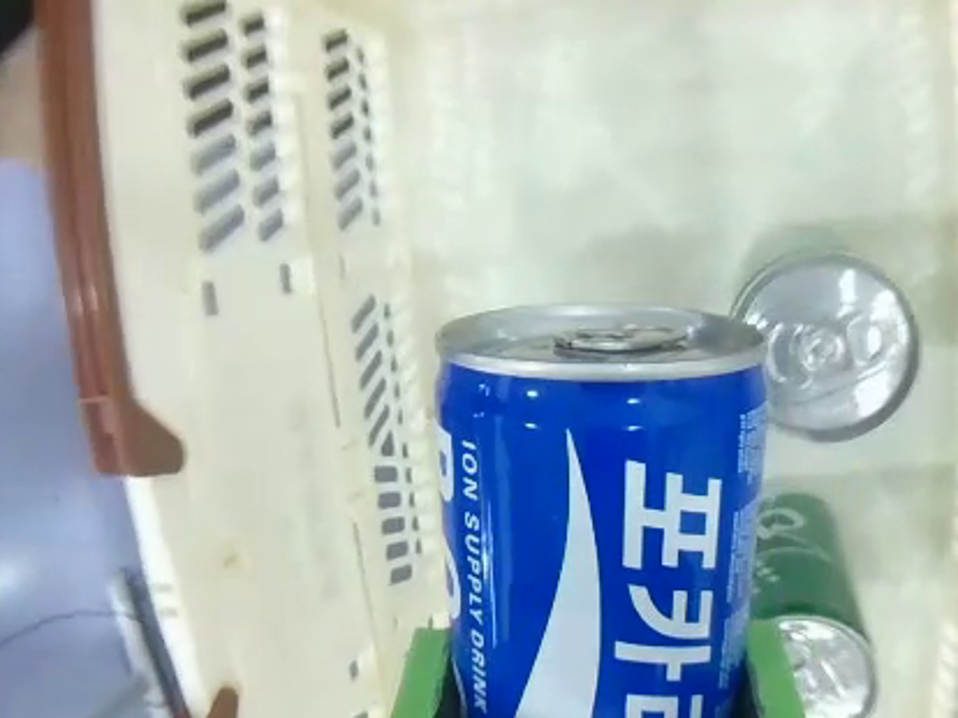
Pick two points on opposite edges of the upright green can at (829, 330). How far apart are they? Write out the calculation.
True size: about 4.8 cm
Edge pixels: (805, 260), (865, 431)
Size in the image = sqrt((865 - 805)^2 + (431 - 260)^2) = 181 px
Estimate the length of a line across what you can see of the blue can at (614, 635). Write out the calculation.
True size: about 4.3 cm
Edge pixels: (452, 635), (743, 635)
Size in the image = 743 - 452 = 291 px
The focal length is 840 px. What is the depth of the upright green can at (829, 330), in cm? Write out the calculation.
Distance = focal length * true size / size in the image = 840 * 4.8 / 181 = 22.3 cm
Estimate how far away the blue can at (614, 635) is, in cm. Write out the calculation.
Distance = focal length * true size / size in the image = 840 * 4.3 / 291 = 12.4 cm
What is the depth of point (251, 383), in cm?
24.1
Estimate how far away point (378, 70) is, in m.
0.32
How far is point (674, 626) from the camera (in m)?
0.11
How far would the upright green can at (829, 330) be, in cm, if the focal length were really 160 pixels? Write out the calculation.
Distance = focal length * true size / size in the image = 160 * 4.8 / 181 = 4.2 cm
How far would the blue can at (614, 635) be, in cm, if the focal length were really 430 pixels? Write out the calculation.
Distance = focal length * true size / size in the image = 430 * 4.3 / 291 = 6.4 cm
